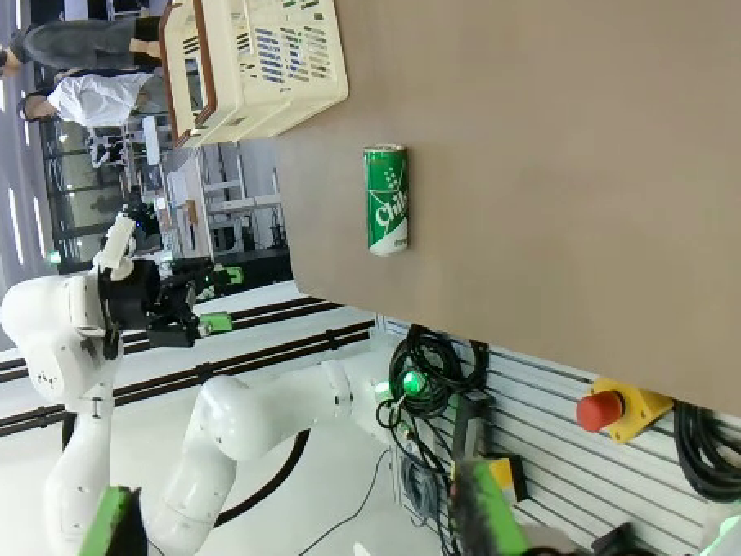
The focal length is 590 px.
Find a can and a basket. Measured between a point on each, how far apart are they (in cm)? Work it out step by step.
Can: at (385, 198), depth ≈ 71.0 cm
Basket: at (267, 17), depth ≈ 73.8 cm
Offset across the image ≈ 30.9 cm
Depth offset = 73.8 - 71.0 = 2.8 cm
Distance = √(offset across the image² + depth offset²) = √(30.9² + 2.8²) = 31.0 cm
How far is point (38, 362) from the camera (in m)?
0.772
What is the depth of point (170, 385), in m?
1.676
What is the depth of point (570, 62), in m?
0.419
